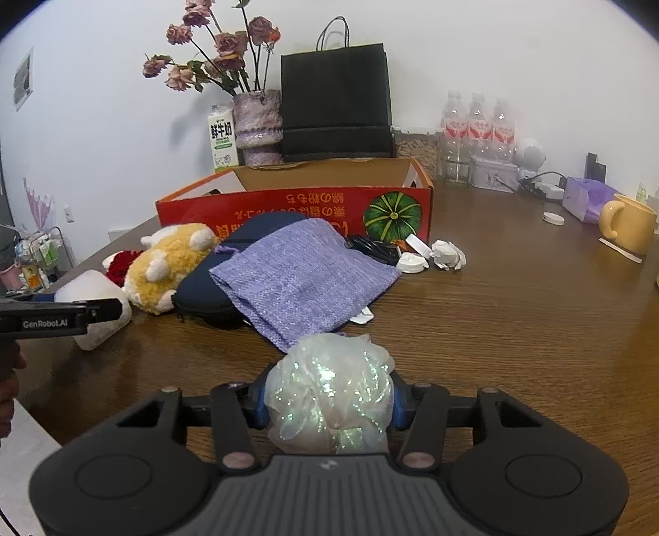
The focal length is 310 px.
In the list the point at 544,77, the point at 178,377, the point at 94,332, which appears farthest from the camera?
the point at 544,77

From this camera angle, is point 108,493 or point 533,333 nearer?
point 108,493

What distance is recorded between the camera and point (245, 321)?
8.80 inches

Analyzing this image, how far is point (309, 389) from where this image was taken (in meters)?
0.103

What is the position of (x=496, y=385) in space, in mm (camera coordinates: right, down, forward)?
(102, 54, 163)

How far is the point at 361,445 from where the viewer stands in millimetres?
95

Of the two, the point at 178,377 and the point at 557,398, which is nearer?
the point at 557,398

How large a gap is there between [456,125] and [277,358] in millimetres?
680

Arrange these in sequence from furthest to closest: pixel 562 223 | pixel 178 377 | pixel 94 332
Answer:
1. pixel 562 223
2. pixel 94 332
3. pixel 178 377

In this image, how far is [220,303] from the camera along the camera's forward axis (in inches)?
8.06

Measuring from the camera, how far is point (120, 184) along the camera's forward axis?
994 mm

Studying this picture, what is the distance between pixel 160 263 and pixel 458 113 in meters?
0.711

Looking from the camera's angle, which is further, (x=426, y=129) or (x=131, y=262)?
(x=426, y=129)

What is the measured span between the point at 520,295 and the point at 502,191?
460mm

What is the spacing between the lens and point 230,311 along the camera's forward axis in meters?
0.209

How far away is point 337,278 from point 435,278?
9.9cm

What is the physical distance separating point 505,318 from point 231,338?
0.213 m

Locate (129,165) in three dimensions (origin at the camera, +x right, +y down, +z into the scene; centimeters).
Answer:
(-79.9, -52.2, 93.6)

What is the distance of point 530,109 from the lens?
1.804 feet

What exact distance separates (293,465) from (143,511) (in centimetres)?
3.1

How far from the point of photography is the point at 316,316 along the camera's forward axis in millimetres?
205

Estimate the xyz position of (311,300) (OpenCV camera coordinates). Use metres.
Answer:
(-0.013, 0.002, 0.211)

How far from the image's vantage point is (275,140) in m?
0.685
